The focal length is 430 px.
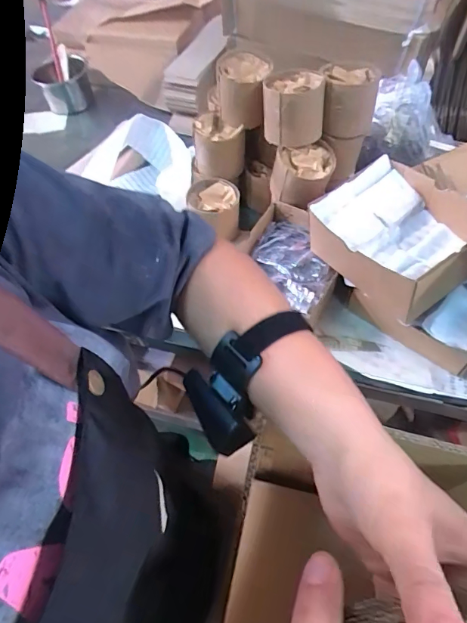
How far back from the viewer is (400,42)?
2.479 ft

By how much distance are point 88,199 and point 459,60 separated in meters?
0.78

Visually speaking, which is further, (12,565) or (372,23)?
(372,23)

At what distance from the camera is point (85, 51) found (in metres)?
1.03

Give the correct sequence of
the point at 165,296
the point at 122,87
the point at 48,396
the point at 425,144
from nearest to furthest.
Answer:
the point at 48,396 < the point at 165,296 < the point at 425,144 < the point at 122,87

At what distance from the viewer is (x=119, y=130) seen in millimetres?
902

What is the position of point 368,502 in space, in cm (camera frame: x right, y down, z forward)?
(6.7, 9.5, 21.3)

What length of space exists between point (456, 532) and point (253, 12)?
0.97 metres

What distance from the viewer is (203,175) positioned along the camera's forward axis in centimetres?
77.9

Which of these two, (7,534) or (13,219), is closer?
(7,534)

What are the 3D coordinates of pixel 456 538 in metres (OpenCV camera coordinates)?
(0.113, 0.115, 0.218)

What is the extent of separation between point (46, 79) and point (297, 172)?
27.55 inches

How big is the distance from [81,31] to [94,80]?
19.3 cm

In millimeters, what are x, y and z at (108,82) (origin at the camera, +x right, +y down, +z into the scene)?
(-304, -555, 1040)

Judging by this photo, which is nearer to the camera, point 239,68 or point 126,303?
point 126,303

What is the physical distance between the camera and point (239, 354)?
301mm

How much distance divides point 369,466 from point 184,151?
0.81 metres

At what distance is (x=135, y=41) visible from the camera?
1.11m

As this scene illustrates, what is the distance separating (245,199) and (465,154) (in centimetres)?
38.1

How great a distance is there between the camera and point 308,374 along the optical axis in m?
0.28

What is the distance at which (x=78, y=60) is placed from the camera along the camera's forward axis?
102.8 cm

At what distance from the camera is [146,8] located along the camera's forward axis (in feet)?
3.92

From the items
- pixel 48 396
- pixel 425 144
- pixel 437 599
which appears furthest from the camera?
pixel 425 144
